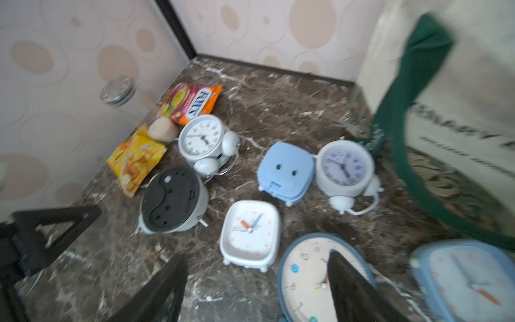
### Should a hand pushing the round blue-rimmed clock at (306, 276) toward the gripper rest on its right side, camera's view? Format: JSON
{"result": "yes"}

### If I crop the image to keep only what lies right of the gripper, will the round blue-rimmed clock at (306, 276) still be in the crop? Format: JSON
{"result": "yes"}

